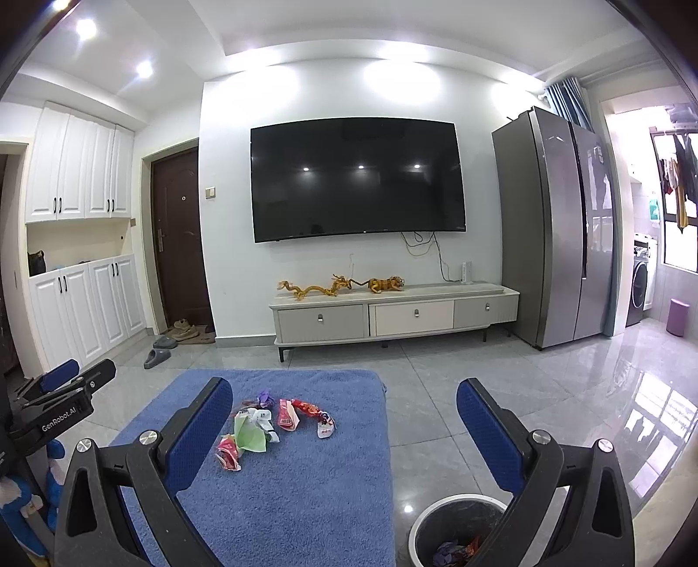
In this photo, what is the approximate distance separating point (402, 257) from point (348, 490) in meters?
1.805

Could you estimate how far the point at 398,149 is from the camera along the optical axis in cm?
169.7

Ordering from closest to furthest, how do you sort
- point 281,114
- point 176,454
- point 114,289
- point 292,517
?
point 176,454
point 292,517
point 281,114
point 114,289

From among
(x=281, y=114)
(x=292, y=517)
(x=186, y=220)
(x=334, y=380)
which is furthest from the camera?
(x=186, y=220)

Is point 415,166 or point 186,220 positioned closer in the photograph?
point 415,166

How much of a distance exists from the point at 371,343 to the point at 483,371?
0.871 meters

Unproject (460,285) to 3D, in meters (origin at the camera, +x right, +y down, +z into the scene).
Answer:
(0.900, -0.149, 1.947)

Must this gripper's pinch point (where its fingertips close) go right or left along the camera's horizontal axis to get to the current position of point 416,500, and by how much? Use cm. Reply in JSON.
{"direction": "right", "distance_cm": 24.4}

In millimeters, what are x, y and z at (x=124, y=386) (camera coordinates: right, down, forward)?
(-1611, 604, 1403)

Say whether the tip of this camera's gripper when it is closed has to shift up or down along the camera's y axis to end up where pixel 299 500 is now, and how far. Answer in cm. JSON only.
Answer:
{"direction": "down", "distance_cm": 25.4}

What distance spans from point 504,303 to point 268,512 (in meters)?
2.017

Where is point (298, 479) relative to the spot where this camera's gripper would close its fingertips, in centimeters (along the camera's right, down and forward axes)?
(-7.5, 24.3, 22.9)

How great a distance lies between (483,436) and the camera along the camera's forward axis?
8.5 centimetres

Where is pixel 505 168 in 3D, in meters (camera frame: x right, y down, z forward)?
(1.304, -1.100, 1.685)

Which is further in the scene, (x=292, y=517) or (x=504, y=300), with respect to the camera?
(x=504, y=300)

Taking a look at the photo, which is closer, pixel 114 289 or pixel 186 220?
pixel 114 289

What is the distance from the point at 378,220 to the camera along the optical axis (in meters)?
1.834

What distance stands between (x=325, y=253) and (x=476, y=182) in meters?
1.364

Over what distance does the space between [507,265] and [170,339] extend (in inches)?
120.26

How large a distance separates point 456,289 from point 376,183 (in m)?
0.962

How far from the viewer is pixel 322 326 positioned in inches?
69.43

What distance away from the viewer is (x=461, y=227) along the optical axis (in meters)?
1.858

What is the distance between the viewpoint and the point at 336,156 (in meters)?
1.699

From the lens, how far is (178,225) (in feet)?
7.925

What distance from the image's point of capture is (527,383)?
1.246m

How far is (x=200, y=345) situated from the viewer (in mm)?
2145

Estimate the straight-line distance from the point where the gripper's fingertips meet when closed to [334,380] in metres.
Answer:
0.550
